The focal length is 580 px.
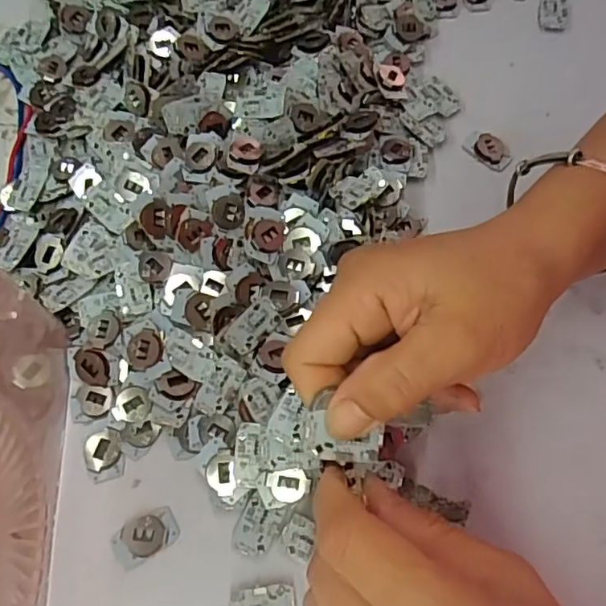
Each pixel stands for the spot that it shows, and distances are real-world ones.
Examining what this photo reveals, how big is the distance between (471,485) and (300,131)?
21.8 cm

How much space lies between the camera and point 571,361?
1.006 feet

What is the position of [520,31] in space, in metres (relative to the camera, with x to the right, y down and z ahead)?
(0.148, -0.185, 0.393)

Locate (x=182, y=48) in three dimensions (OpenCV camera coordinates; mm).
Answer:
(-75, -158, 357)

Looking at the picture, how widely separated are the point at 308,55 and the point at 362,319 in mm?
221

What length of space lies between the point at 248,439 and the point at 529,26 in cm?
33.4

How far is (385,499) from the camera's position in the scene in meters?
0.21

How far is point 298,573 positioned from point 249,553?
0.96 inches

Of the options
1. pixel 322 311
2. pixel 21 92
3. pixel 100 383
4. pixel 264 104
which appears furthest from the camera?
pixel 21 92

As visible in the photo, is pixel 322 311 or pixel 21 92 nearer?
pixel 322 311

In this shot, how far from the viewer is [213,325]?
11.69 inches

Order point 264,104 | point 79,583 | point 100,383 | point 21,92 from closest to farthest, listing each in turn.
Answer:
point 79,583 < point 100,383 < point 264,104 < point 21,92

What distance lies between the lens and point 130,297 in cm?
31.1

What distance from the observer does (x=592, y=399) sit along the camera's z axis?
30.2 cm

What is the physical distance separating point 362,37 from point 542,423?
0.859 ft

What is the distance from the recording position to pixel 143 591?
267 millimetres

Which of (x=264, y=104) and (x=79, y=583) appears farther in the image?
(x=264, y=104)

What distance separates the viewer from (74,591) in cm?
26.5

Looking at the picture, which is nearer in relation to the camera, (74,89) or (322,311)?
(322,311)

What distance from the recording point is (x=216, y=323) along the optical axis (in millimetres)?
297

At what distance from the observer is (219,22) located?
1.203 ft

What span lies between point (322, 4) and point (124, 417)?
0.29 m

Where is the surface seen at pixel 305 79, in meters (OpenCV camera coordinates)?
(0.001, -0.137, 0.354)
